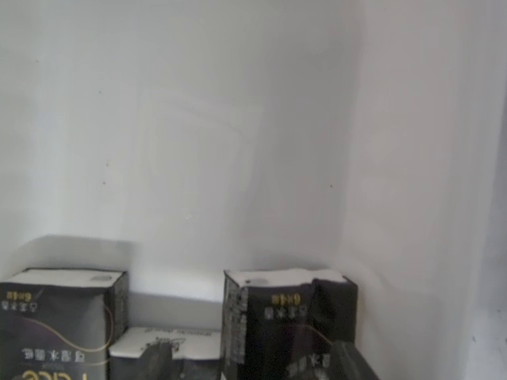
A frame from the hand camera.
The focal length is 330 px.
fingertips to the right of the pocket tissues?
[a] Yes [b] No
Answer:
a
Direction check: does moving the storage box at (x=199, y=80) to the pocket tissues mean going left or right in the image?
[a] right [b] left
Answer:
b
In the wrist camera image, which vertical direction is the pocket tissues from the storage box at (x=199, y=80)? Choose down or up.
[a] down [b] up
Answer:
a
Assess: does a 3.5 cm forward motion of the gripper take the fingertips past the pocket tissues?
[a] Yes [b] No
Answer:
a
